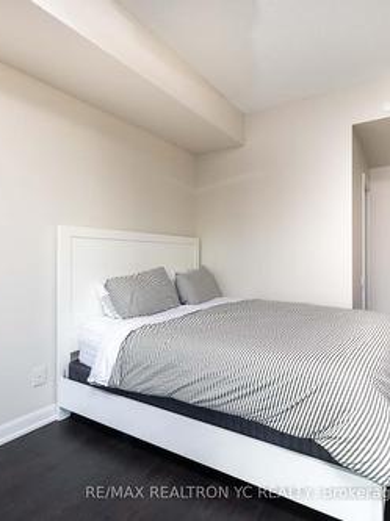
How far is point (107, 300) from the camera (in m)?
2.354
